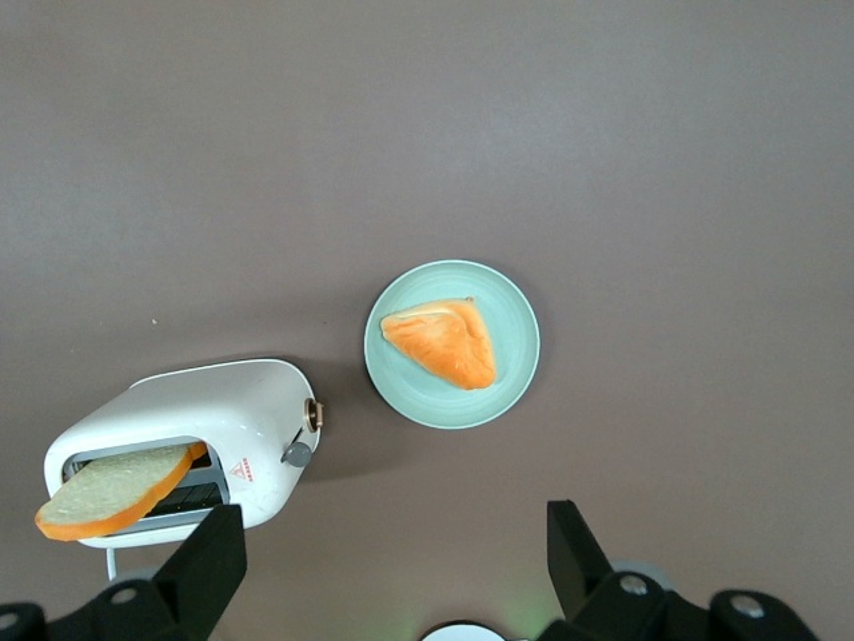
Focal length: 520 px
Prompt: Fingertips to the toaster: how far?
Response: approximately 36.0 centimeters

